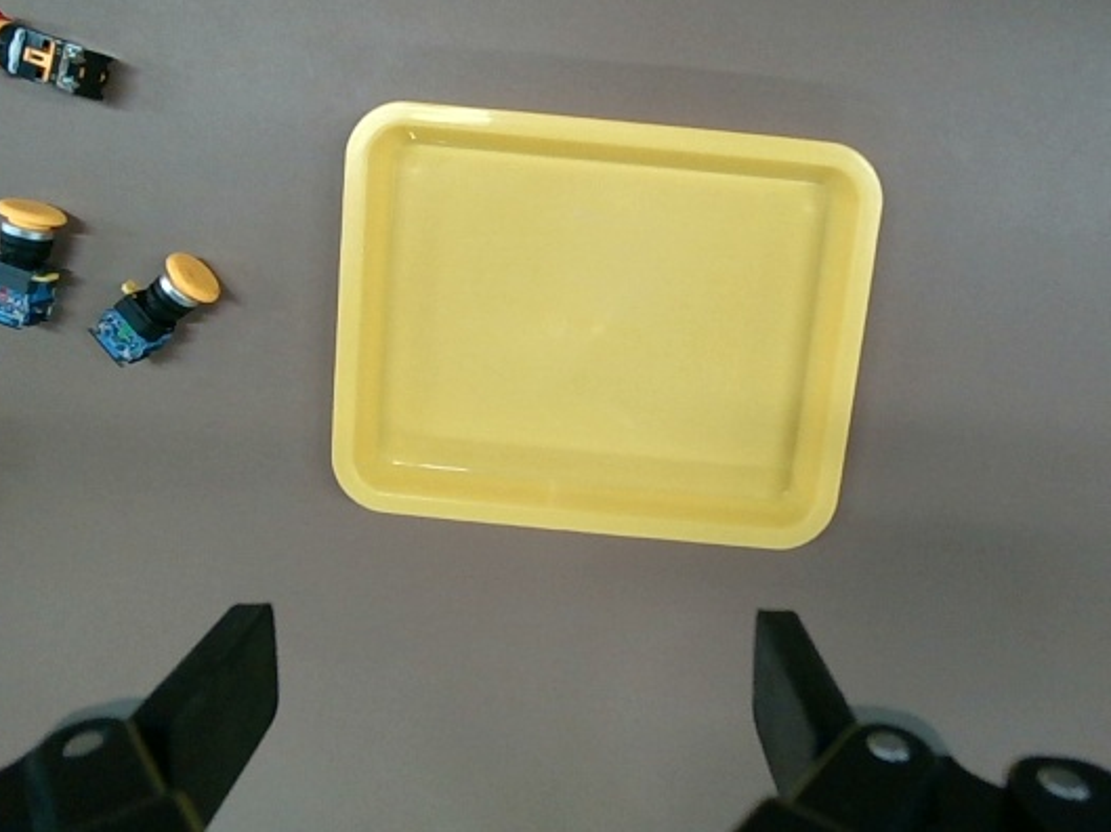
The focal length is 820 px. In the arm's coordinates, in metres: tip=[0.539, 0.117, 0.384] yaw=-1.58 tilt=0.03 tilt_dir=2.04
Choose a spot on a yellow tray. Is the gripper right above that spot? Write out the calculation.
Yellow tray: pixel (603, 318)
Going straight down, the gripper lands at: (573, 344)
Offset right in the picture ≈ 0.020 m
Offset up in the picture ≈ 0.017 m
Picture right, in the arm's axes = (cos(yaw), sin(yaw)) = (cos(-1.58), sin(-1.58)) = (-0.009, -1.000)
Picture up, in the arm's axes = (-sin(yaw), cos(yaw)) = (1.000, -0.009)
Move = offset right · picture right + offset up · picture up = 0.020 · (-0.009, -1.000) + 0.017 · (1.000, -0.009) = (0.017, -0.020) m
New position = tip + move = (0.539, 0.117) + (0.017, -0.020) = (0.556, 0.097) m
Length of the move = √(0.017² + (-0.020)²) = 0.026 m
Lined up (within 0.02 m)? 0.026 ≥ 0.02, so no
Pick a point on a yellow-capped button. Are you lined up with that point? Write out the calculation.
Yellow-capped button: pixel (192, 276)
Going straight down, the gripper lands at: (573, 344)
Offset right in the picture ≈ -0.245 m
Offset up in the picture ≈ 0.051 m
Picture right, in the arm's axes = (cos(yaw), sin(yaw)) = (cos(-1.58), sin(-1.58)) = (-0.009, -1.000)
Picture up, in the arm's axes = (-sin(yaw), cos(yaw)) = (1.000, -0.009)
Move = offset right · picture right + offset up · picture up = -0.245 · (-0.009, -1.000) + 0.051 · (1.000, -0.009) = (0.053, 0.245) m
New position = tip + move = (0.539, 0.117) + (0.053, 0.245) = (0.592, 0.362) m
Length of the move = √(0.053² + 0.245²) = 0.251 m
Lined up (within 0.02 m)? 0.251 ≥ 0.02, so no
